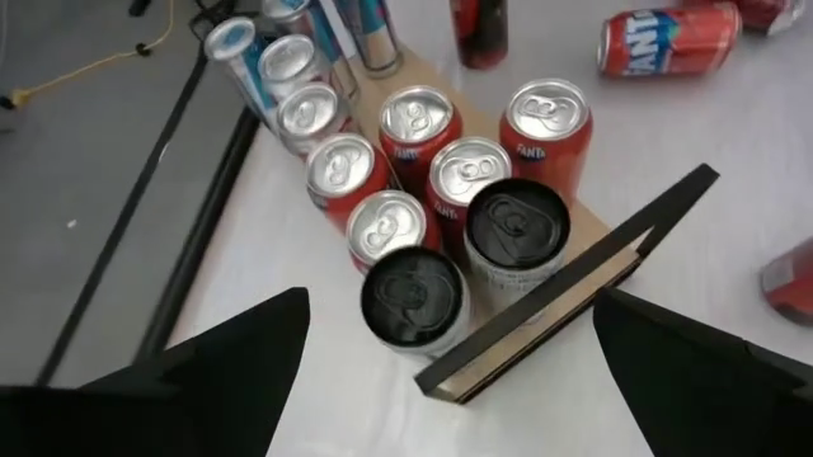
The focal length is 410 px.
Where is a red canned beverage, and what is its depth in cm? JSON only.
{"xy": [546, 122], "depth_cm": 27.2}
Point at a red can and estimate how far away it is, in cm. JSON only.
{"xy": [670, 39], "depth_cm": 41.2}
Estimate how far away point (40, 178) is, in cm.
190.5
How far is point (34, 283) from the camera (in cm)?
164.9
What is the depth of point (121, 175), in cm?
178.7
